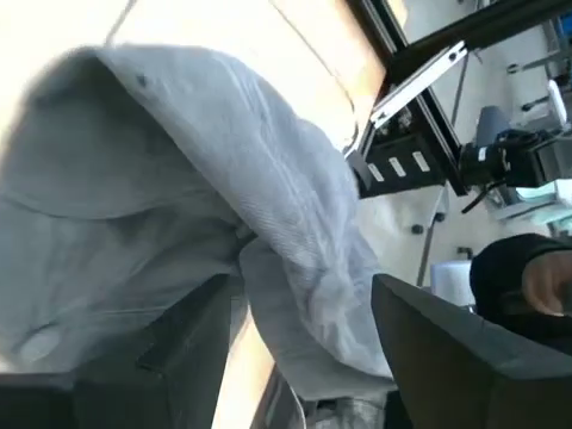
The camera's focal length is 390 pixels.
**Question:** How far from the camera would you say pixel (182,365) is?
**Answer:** That's 63 mm.

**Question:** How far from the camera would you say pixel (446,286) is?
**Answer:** That's 774 mm.

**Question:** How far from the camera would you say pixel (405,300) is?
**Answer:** That's 87 mm.

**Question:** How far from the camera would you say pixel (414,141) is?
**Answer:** That's 665 mm.

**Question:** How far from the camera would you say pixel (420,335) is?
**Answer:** That's 81 mm.

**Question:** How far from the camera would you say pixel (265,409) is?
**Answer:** That's 320 mm.

